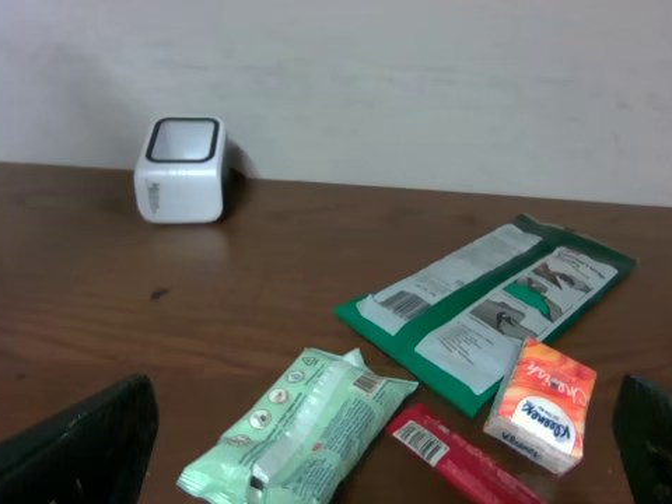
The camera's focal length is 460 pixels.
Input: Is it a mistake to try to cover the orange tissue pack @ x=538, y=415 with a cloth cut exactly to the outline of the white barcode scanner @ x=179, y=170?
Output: no
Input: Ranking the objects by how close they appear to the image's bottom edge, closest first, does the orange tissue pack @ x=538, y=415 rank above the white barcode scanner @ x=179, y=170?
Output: yes
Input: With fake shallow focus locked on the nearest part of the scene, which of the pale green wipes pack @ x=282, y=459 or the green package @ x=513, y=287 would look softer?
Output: the green package
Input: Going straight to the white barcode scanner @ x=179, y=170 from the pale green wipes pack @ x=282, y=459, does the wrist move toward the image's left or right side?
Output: left
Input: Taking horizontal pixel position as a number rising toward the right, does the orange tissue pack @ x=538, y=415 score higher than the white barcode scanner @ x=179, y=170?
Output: yes
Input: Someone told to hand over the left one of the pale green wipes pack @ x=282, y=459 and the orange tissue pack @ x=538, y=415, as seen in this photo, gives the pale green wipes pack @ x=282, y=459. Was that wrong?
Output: no
